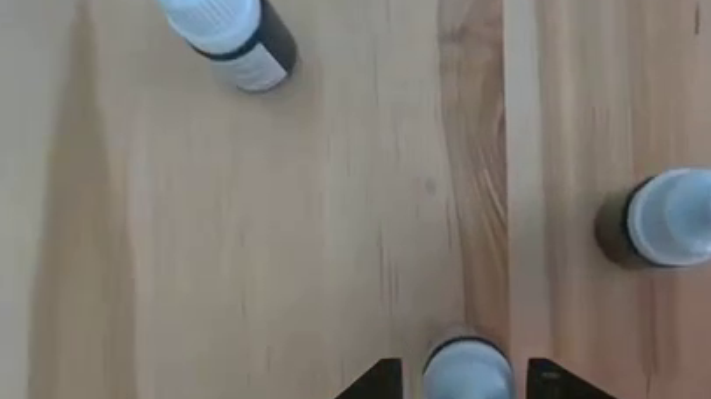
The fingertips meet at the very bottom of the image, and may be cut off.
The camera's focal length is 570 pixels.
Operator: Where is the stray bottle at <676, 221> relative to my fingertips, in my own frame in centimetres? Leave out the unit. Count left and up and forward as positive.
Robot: -3.3, 3.2, -0.2
